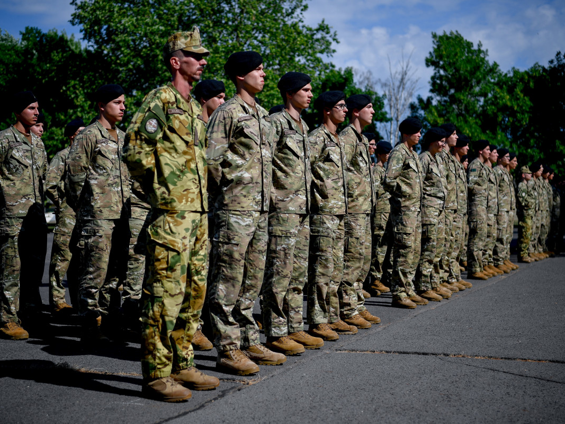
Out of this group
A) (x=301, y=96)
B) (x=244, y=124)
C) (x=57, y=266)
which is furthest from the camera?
(x=57, y=266)

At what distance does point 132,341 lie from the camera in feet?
18.5

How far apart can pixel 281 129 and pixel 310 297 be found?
1.74 m

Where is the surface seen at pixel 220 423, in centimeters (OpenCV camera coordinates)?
(-36, 124, 327)

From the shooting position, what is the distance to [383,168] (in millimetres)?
11067

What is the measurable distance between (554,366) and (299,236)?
2374 millimetres

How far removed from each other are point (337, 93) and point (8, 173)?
3600mm

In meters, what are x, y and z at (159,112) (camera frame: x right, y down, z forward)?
(-0.81, -0.66, 3.70)

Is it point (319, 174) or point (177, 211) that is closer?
point (177, 211)

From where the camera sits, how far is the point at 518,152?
3456 centimetres

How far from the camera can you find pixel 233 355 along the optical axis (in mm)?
4322

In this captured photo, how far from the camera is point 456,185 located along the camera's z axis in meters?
9.36

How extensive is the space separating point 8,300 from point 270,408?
11.5ft

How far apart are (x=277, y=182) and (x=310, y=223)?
833mm

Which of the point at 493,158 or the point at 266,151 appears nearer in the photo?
the point at 266,151

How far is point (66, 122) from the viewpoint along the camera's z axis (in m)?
28.9

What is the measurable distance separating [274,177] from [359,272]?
187cm

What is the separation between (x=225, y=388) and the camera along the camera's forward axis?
13.0 feet

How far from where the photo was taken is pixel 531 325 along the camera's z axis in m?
6.14

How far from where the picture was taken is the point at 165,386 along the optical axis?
3628 mm

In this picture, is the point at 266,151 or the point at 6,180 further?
the point at 6,180

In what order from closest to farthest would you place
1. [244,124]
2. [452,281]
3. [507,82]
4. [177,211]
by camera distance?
[177,211], [244,124], [452,281], [507,82]

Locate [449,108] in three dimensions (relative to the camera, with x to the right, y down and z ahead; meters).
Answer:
(11.62, -7.19, 38.98)
